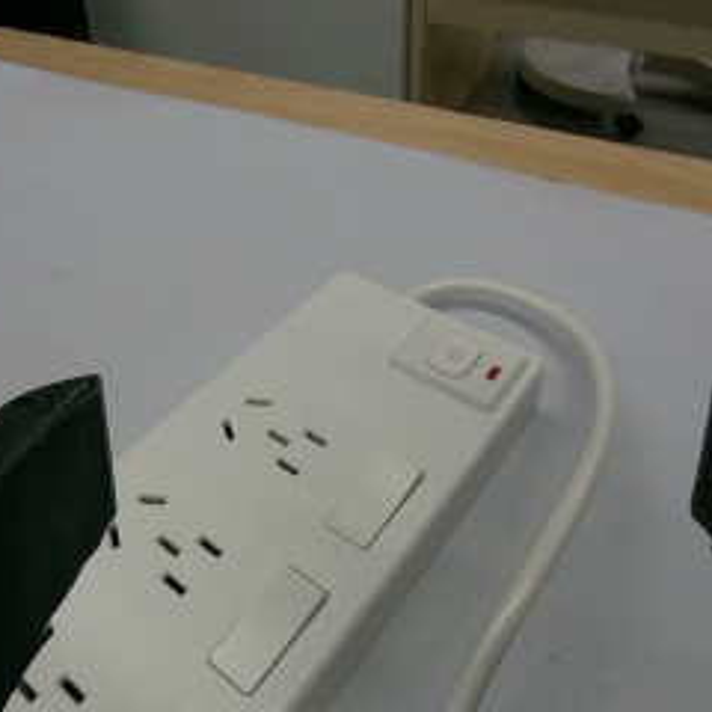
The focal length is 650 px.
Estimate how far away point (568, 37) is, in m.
1.263
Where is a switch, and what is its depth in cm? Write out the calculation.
Pixel: (363, 514)
Edge pixels: (345, 535), (403, 464)
Size in pixels = sqrt((403 - 345)^2 + (535 - 464)^2) = 92 px
Physical size: about 2.6 cm
Depth = focal length * physical size / size in pixels = 650 * 2.6 / 92 = 18.4 cm
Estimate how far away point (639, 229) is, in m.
0.301
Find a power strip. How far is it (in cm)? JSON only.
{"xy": [298, 488], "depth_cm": 17.9}
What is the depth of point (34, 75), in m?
0.458
